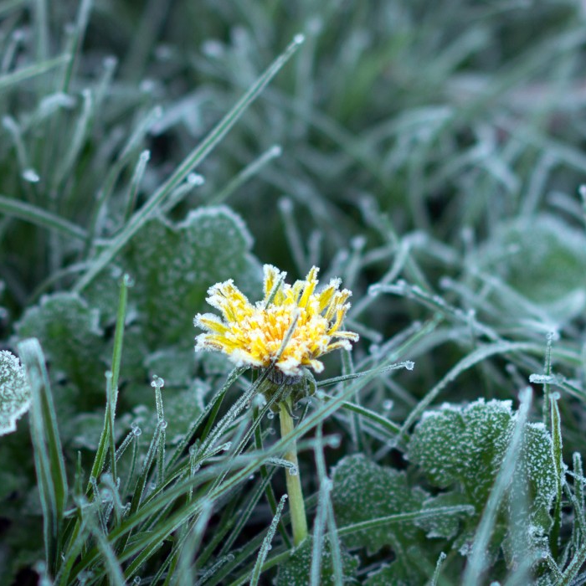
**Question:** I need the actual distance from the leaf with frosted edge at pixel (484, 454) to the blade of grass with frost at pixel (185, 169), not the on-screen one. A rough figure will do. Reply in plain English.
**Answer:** The segment joining the leaf with frosted edge at pixel (484, 454) and the blade of grass with frost at pixel (185, 169) has a length of 0.09 metres.

